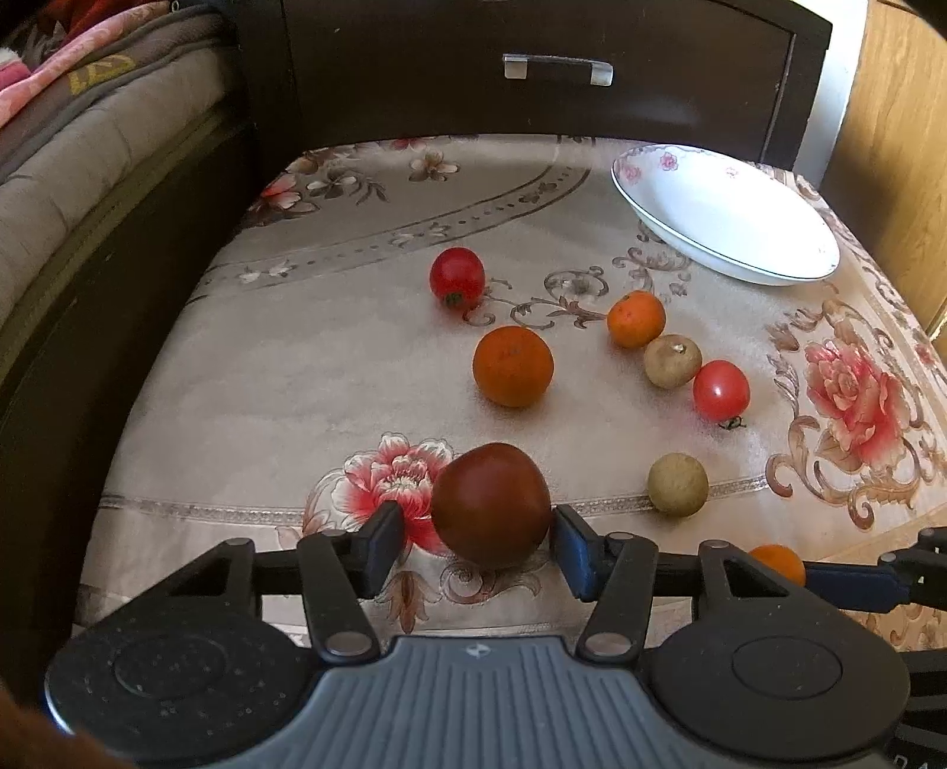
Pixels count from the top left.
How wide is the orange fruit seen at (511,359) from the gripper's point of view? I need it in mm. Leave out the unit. 35
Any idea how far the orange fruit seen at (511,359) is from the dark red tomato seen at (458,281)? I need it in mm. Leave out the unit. 63
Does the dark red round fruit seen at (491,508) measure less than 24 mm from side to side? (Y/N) N
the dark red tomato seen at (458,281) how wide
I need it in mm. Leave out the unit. 29
